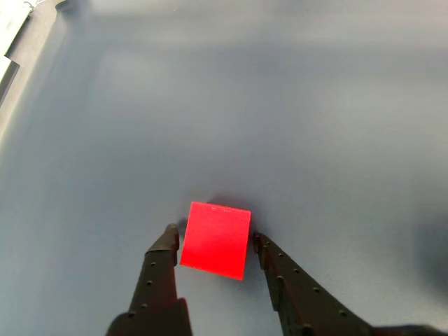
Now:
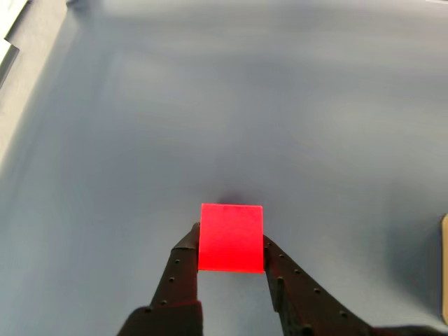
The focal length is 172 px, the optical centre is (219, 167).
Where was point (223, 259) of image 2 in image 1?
moved
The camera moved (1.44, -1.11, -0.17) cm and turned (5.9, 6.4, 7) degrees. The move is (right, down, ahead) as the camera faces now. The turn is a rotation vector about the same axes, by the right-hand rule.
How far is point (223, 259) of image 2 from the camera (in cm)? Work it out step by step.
In image 1: it moved, so can't triangulate
Estimated depth ≈ 9.7 cm
